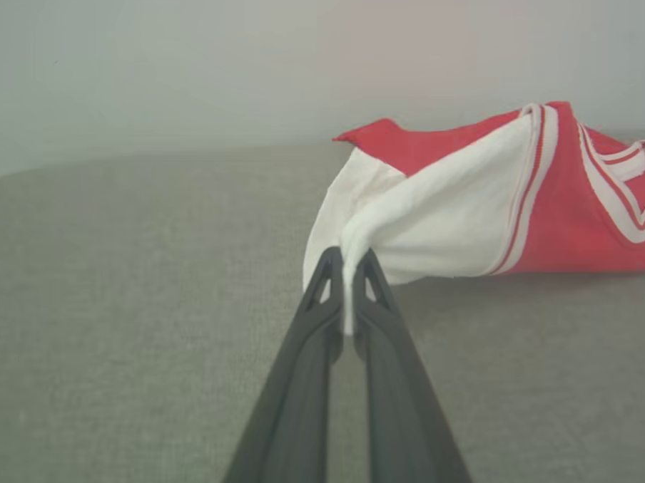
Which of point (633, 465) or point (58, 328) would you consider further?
point (58, 328)

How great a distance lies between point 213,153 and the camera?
378mm

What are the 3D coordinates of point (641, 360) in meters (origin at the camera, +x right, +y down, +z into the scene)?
(0.188, 0.071, 0.183)

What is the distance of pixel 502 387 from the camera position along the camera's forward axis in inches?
7.12

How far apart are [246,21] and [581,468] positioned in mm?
528

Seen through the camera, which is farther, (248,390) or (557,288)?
(557,288)

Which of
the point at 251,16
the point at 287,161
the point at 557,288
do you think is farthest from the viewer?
the point at 251,16

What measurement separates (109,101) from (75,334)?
1.304 ft

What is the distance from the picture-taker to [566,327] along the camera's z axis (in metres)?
0.201

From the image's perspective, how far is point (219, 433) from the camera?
178mm

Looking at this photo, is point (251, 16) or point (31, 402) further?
point (251, 16)

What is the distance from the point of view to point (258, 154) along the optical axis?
1.221ft

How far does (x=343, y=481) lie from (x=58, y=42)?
0.564m

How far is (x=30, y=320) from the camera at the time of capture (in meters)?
0.232

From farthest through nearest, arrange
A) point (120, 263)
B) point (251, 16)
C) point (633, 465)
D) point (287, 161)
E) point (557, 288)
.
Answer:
point (251, 16) → point (287, 161) → point (120, 263) → point (557, 288) → point (633, 465)

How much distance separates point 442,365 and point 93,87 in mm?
547

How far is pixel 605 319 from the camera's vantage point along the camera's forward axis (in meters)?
0.203

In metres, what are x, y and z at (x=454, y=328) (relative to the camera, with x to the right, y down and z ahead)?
(0.080, 0.053, 0.207)

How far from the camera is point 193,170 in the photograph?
0.354 m

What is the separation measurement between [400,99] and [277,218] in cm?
34.2

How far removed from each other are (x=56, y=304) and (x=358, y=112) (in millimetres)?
438

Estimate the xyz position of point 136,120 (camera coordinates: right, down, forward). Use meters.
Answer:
(-0.266, -0.174, 0.518)

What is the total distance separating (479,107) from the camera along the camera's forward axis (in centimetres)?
53.6
